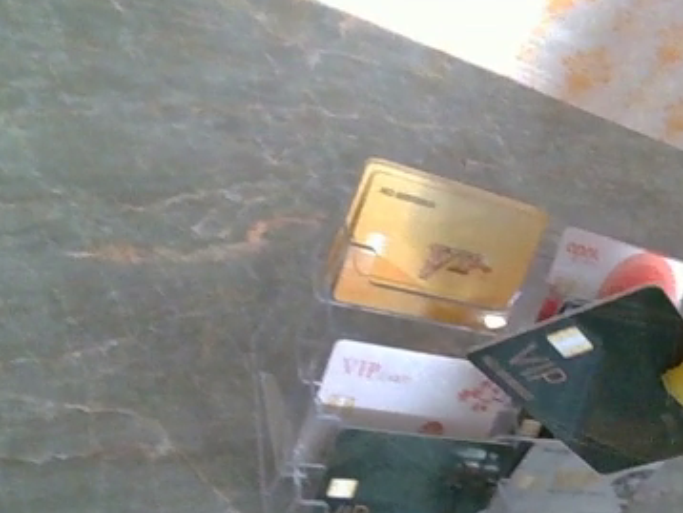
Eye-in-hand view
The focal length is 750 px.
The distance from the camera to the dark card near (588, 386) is 20 cm.
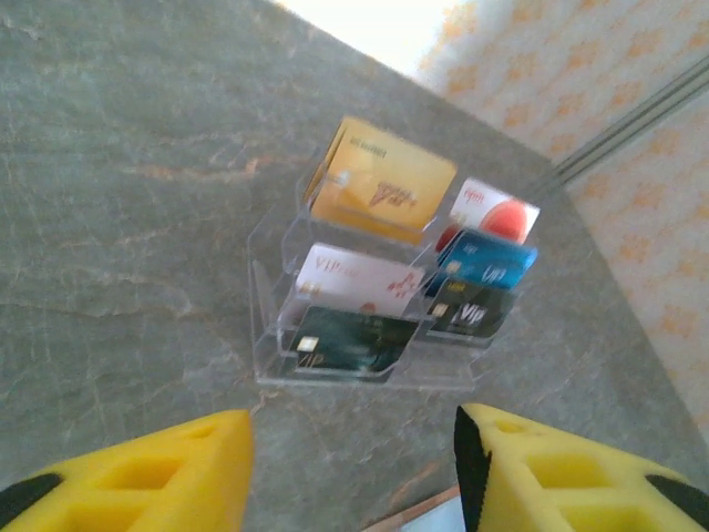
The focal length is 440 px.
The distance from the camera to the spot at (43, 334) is 20 cm.
